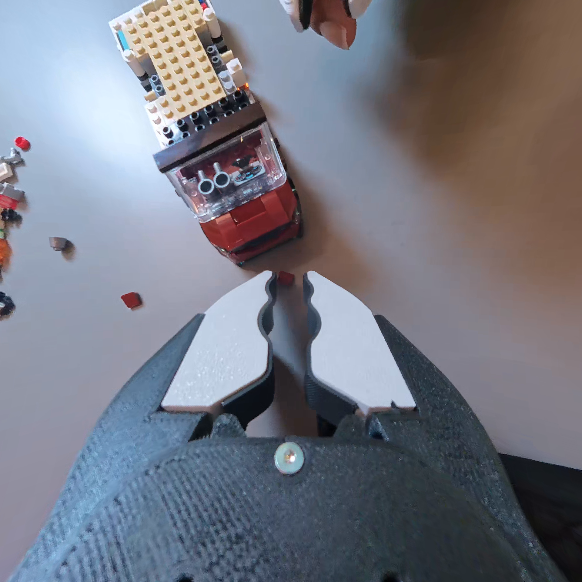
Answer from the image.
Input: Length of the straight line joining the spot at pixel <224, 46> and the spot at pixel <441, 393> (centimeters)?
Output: 23.6 centimeters.
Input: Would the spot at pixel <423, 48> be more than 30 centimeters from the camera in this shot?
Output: No.
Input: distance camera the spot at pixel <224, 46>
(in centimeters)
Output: 16.7 centimeters.
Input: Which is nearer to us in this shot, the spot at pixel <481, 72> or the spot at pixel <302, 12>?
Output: The spot at pixel <302, 12>.
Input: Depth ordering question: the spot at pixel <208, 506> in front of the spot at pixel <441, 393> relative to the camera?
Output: Yes.
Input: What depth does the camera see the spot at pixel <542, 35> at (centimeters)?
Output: 15.1 centimeters.
